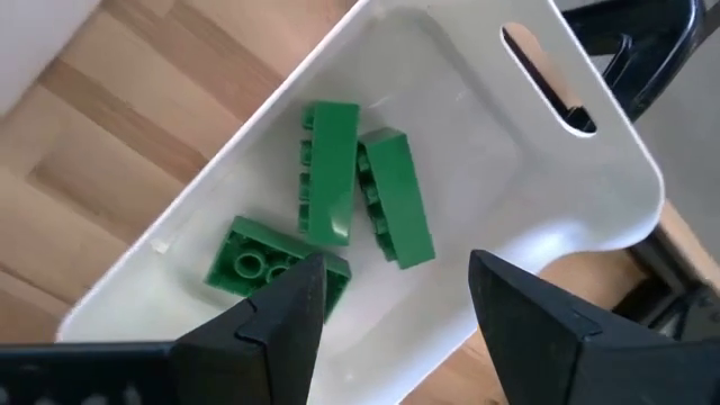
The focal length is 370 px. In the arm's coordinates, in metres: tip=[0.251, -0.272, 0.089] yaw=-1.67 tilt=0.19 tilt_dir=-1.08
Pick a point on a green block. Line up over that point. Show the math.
Green block: pixel (386, 168)
Going straight down, the gripper lands at: (365, 204)
Gap right in the image: about 0.008 m
Gap up in the image: about 0.019 m
Image right, in the arm's axes = (cos(yaw), sin(yaw)) = (cos(-1.67), sin(-1.67)) = (-0.099, -0.995)
Image up, in the arm's axes = (-sin(yaw), cos(yaw)) = (0.995, -0.099)
Move = gap right * image right + gap up * image up = 0.008 * (-0.099, -0.995) + 0.019 * (0.995, -0.099) = (0.018, -0.010) m
New position = tip + move = (0.251, -0.272) + (0.018, -0.010) = (0.269, -0.282) m
Length of the move = sqrt(0.018^2 + (-0.010)^2) = 0.021 m
Already lined up (within 0.02 m)? 0.021 >= 0.02, so no
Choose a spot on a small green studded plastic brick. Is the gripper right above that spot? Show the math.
Small green studded plastic brick: pixel (259, 252)
Going straight down, the gripper lands at: (365, 204)
Gap right in the image: about -0.053 m
Gap up in the image: about -0.024 m
Image right, in the arm's axes = (cos(yaw), sin(yaw)) = (cos(-1.67), sin(-1.67)) = (-0.099, -0.995)
Image up, in the arm's axes = (-sin(yaw), cos(yaw)) = (0.995, -0.099)
Move = gap right * image right + gap up * image up = -0.053 * (-0.099, -0.995) + (-0.024) * (0.995, -0.099) = (-0.019, 0.055) m
New position = tip + move = (0.251, -0.272) + (-0.019, 0.055) = (0.232, -0.217) m
Length of the move = sqrt((-0.019)^2 + 0.055^2) = 0.058 m
Lined up (within 0.02 m)? 0.058 >= 0.02, so no
